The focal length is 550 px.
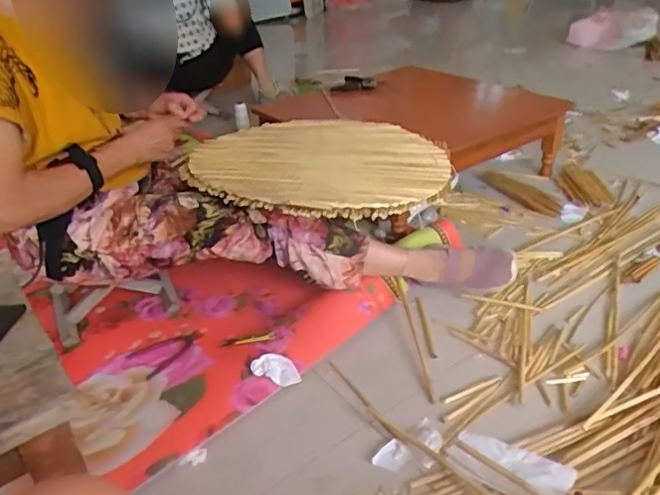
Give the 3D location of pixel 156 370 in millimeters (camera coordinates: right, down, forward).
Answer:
(-343, 243, 1095)

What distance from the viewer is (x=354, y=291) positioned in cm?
118.9

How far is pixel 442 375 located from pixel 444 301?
215mm

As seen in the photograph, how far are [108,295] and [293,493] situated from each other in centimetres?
66.2

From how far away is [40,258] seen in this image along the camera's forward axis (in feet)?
3.385

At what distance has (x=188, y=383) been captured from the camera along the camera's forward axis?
1.025 metres

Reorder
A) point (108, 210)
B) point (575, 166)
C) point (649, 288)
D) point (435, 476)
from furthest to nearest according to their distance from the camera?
point (575, 166), point (649, 288), point (108, 210), point (435, 476)

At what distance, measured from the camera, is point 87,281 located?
1.101m

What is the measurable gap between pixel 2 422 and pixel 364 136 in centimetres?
101.9

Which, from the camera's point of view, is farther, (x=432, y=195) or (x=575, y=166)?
(x=575, y=166)

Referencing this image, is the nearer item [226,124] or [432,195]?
[432,195]

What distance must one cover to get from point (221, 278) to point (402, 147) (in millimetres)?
530

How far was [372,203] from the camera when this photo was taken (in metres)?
1.028

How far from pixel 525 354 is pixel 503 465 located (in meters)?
0.262

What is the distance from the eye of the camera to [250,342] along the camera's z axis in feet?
3.660

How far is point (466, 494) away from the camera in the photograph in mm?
833

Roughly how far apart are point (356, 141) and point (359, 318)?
0.403 metres

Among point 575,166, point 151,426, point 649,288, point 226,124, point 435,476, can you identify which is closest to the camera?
point 435,476

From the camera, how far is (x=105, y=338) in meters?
1.180

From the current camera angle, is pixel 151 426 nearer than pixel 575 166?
Yes

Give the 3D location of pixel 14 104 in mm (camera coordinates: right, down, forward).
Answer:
(-503, -227, 883)

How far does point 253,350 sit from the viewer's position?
42.96 inches

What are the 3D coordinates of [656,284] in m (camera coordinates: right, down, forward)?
(0.724, 0.083, 1.229)
